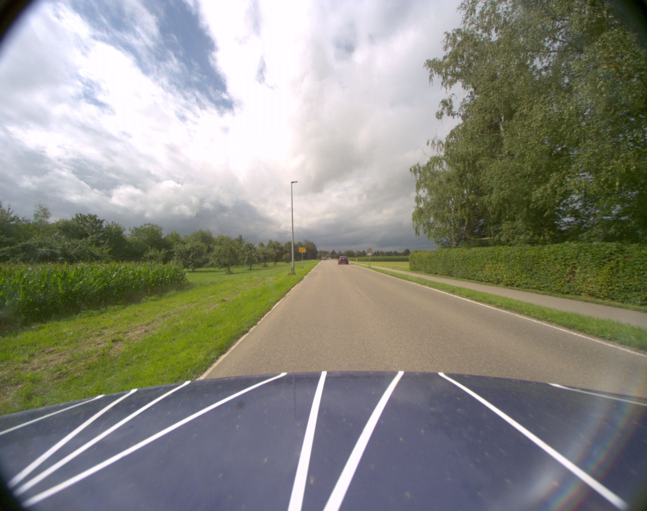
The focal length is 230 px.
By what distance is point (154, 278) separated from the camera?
485 inches

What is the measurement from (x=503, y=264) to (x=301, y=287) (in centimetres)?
1164

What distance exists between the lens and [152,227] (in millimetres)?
52543

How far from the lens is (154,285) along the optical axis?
12303 millimetres

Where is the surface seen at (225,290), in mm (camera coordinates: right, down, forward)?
(-5619, 1855, 12854)

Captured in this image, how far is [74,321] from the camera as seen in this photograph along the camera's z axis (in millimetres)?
6905

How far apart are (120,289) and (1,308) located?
3635 millimetres

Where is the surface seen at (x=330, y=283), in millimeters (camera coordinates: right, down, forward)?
(355, 1490, 13268)

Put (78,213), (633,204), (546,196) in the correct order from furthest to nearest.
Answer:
(78,213) → (546,196) → (633,204)

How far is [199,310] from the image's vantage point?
8.27 metres

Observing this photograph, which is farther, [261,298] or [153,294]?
[153,294]

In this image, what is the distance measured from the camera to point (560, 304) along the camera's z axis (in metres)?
8.93

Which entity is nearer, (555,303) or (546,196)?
(555,303)

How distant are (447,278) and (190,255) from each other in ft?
125

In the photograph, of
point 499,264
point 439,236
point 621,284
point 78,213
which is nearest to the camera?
point 621,284

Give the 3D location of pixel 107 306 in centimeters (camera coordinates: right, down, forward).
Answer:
(-907, 201, 948)

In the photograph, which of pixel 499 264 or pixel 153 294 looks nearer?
pixel 153 294

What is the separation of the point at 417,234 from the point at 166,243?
191 ft

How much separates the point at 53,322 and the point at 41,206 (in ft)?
150

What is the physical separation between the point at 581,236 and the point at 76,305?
21.4m

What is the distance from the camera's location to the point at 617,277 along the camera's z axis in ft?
27.2

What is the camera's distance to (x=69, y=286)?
26.5 ft

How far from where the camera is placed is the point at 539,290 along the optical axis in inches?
474
